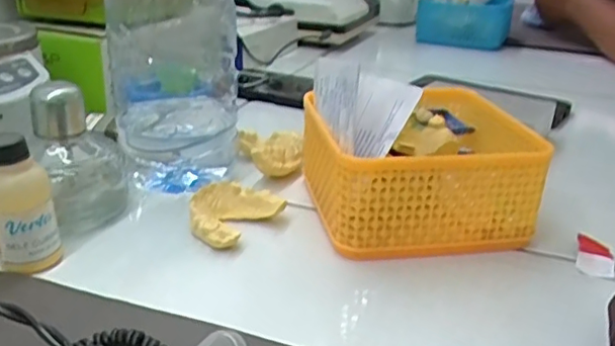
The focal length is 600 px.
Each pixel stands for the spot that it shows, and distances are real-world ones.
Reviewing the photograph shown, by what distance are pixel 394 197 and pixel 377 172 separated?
2.0 centimetres

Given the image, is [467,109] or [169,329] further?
[467,109]

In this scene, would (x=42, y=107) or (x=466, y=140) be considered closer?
(x=42, y=107)

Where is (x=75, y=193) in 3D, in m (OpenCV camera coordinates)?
(-0.143, 0.013, 0.372)

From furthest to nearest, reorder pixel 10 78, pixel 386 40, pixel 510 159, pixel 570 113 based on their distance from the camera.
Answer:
pixel 386 40 → pixel 570 113 → pixel 10 78 → pixel 510 159

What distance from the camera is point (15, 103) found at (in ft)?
1.250

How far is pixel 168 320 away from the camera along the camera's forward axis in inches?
11.58

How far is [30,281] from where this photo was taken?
0.318m

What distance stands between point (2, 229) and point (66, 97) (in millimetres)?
88

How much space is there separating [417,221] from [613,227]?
0.889 meters

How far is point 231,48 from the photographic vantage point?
41.3 centimetres

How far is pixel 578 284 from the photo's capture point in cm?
34.4

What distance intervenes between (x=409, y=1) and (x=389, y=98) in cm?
66.2

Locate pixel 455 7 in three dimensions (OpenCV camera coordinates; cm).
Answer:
(20.6, -23.0, 83.8)

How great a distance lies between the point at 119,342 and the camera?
9.86 inches

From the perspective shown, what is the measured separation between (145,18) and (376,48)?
68.4 cm

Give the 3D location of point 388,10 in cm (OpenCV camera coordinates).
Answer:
(14.5, -28.9, 107.3)

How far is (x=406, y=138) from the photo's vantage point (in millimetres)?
409

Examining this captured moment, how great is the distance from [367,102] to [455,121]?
98 mm

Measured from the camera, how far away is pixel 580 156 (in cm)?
93.0

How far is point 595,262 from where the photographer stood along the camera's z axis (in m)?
0.349

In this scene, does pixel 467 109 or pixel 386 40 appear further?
pixel 386 40

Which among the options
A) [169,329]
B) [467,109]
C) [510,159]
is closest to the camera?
[169,329]
